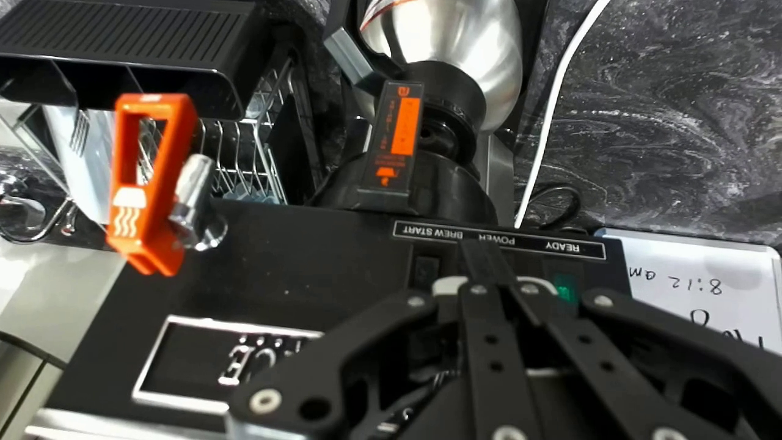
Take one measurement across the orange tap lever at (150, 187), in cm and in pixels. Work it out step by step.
True size ≈ 6.6 cm
Opposite edges: (145, 273), (157, 94)
Size in the image = √((157 − 145)² + (273 − 94)²) = 179 px
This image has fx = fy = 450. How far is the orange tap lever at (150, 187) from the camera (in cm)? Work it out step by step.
Distance = focal length × true size ÷ size in the image = 450 × 6.6 ÷ 179 = 16.6 cm
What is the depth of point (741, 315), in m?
0.68
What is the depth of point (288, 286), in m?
0.19
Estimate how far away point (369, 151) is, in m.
0.21
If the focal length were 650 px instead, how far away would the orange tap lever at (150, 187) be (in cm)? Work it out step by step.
Distance = focal length × true size ÷ size in the image = 650 × 6.6 ÷ 179 = 24.0 cm
